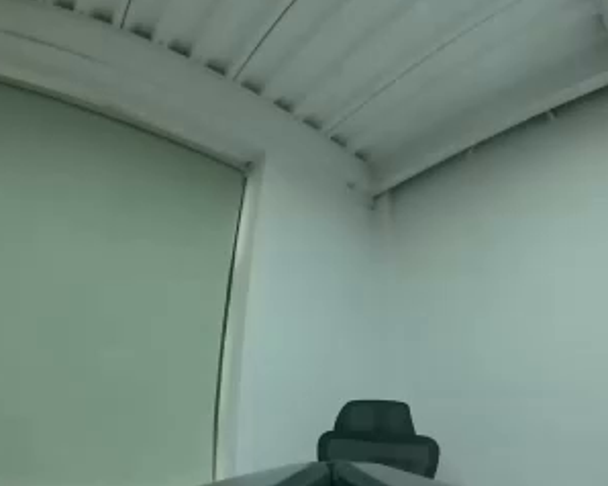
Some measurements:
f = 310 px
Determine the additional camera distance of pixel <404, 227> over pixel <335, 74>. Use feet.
Around 1.6 ft

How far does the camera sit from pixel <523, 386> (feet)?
Around 4.3 ft

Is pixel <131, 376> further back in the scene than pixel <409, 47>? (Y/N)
N

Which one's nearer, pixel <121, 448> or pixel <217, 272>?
Pixel <121, 448>

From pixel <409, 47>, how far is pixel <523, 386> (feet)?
Around 6.7 ft

